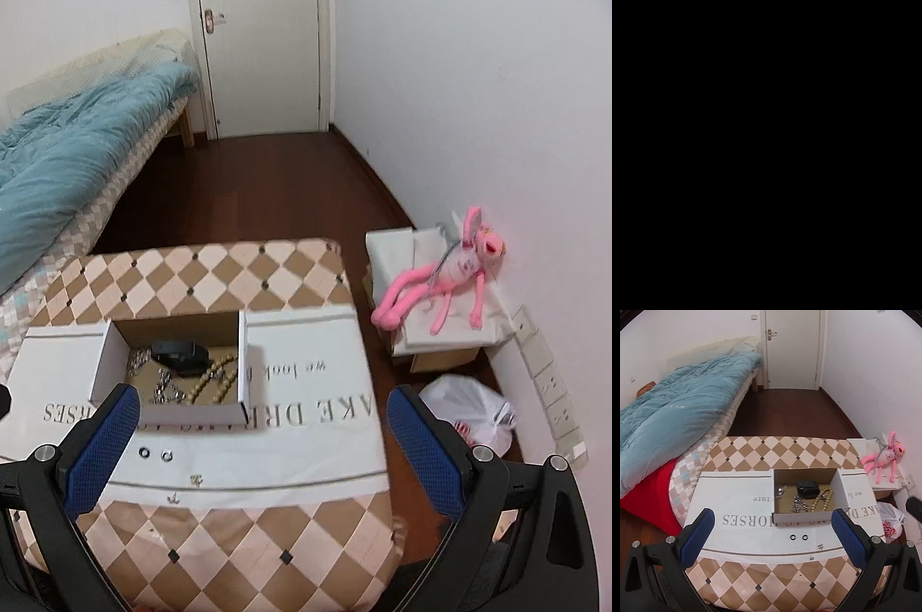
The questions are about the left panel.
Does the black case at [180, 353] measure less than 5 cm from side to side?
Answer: no
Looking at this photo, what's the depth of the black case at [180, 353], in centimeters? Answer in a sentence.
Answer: The black case at [180, 353] lies at roughly 35.9 cm from the camera.
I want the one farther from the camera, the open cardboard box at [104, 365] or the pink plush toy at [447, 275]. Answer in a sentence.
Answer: Of the open cardboard box at [104, 365] and the pink plush toy at [447, 275], the one sitting further away is the pink plush toy.
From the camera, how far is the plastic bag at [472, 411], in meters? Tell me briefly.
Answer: The depth of the plastic bag at [472, 411] is 0.579 m.
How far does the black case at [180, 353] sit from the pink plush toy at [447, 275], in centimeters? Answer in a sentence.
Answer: The segment joining the pink plush toy at [447, 275] and the black case at [180, 353] has a length of 72.5 cm.
